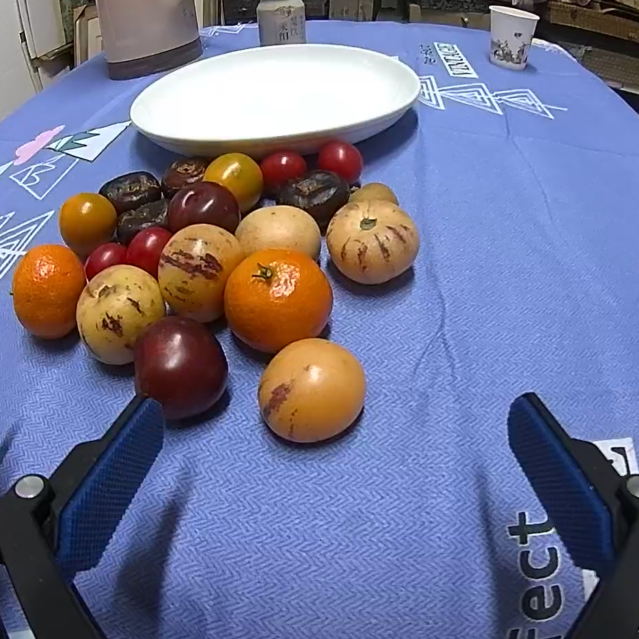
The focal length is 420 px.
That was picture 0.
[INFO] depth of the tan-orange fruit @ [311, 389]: 14 cm
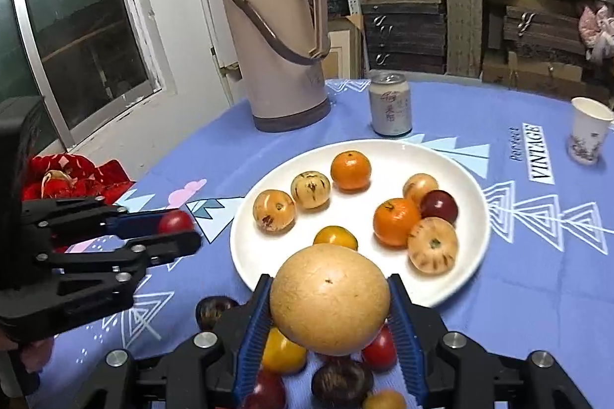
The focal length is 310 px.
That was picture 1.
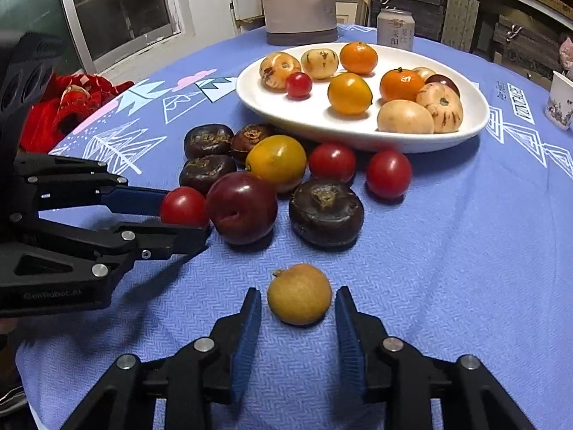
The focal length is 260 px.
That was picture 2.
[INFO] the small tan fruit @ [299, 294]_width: 3 cm
